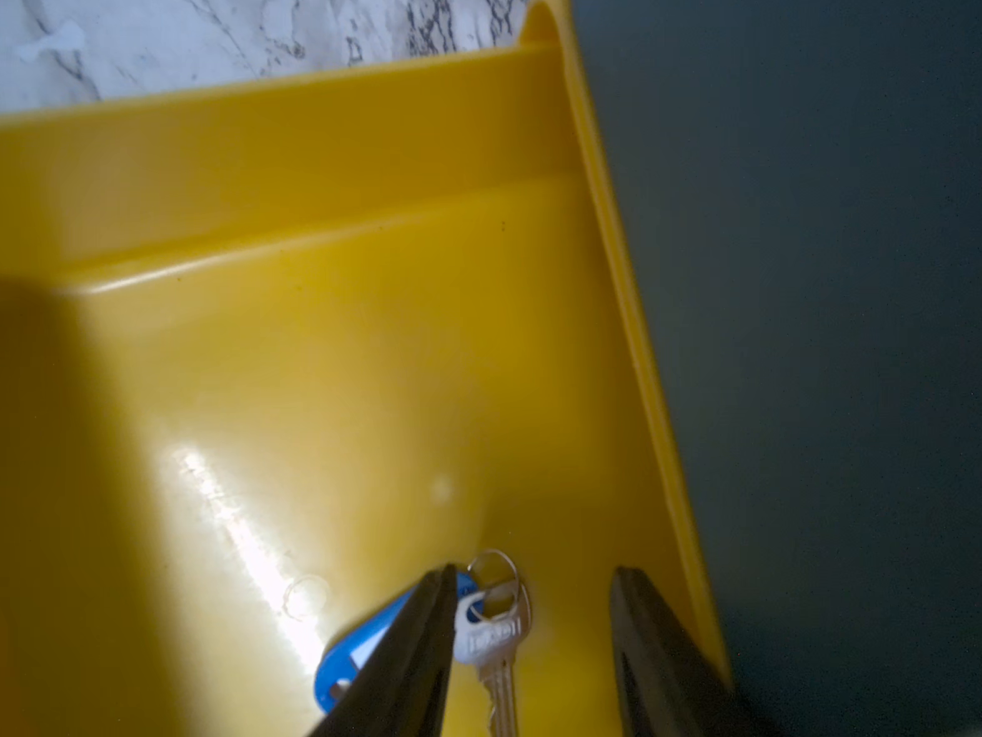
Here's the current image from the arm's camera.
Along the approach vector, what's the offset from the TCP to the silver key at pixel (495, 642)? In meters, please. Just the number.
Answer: 0.013
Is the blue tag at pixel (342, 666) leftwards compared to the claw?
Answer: Yes
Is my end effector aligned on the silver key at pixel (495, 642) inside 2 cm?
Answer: No
